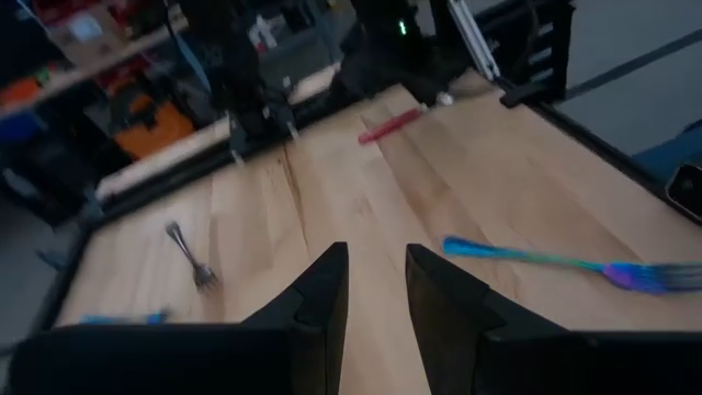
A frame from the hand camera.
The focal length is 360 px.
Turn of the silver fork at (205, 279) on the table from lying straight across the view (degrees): 47 deg
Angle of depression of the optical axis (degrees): 43 deg
